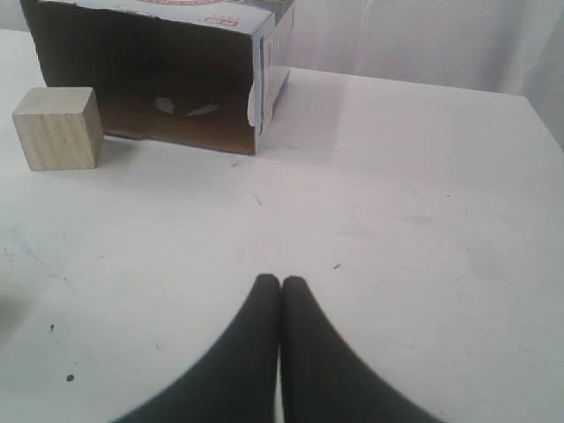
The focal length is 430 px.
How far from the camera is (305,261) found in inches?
13.85

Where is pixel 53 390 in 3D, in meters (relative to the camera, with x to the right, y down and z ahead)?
(-0.132, 0.115, 0.255)

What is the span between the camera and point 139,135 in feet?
1.595

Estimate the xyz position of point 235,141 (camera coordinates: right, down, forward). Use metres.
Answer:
(-0.051, -0.057, 0.485)

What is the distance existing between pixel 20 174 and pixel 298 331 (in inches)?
16.58

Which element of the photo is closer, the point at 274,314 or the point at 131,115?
the point at 274,314

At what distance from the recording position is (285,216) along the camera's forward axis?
0.396m

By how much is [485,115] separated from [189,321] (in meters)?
0.496

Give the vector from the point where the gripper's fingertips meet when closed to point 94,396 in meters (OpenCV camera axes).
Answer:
(-0.107, 0.086, 0.134)

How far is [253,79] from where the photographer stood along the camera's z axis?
1.370 feet

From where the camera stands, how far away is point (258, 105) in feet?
1.484

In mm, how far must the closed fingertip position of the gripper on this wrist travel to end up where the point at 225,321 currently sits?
193

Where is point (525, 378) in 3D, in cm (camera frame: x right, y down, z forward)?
(15.6, 11.9, 28.0)

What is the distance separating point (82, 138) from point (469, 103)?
511mm

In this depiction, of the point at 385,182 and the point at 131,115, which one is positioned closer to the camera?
the point at 385,182

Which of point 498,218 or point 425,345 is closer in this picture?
point 425,345

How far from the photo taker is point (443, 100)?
63.3 centimetres

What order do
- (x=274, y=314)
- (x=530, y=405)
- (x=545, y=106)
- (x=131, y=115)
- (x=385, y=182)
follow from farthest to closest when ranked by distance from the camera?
(x=545, y=106)
(x=131, y=115)
(x=385, y=182)
(x=530, y=405)
(x=274, y=314)

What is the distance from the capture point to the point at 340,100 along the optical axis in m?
0.608

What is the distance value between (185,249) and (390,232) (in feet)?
0.587

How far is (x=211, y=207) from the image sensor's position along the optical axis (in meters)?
0.399

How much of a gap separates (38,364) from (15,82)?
17.97 inches

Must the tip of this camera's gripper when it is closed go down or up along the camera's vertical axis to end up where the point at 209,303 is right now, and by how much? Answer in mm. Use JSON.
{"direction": "down", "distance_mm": 48}

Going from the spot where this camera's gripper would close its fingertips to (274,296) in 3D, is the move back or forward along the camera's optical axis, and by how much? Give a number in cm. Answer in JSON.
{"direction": "back", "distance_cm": 1.8}

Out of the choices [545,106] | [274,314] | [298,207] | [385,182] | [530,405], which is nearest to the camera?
[274,314]

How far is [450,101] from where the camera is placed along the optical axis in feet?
2.063

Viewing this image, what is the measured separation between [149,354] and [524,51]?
720mm
